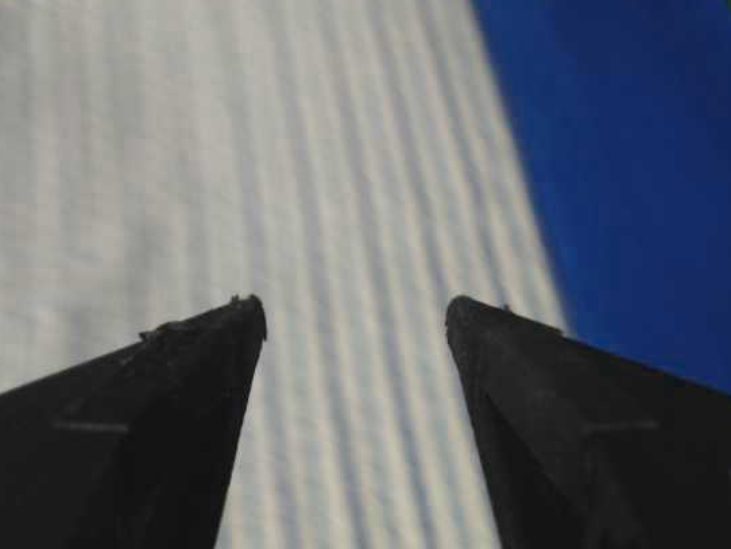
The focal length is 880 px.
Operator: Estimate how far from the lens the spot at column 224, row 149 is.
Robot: 43.6 cm.
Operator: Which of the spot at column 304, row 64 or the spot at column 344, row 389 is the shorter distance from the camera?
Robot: The spot at column 344, row 389.
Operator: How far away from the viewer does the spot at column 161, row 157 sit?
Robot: 43.1 cm.
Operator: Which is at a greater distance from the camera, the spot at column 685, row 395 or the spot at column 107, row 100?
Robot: The spot at column 107, row 100.
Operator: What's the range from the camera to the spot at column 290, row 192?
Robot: 42.7 cm.
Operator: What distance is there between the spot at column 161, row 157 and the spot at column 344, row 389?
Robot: 15.0 cm.
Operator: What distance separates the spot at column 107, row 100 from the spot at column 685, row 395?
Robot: 40.0 cm.
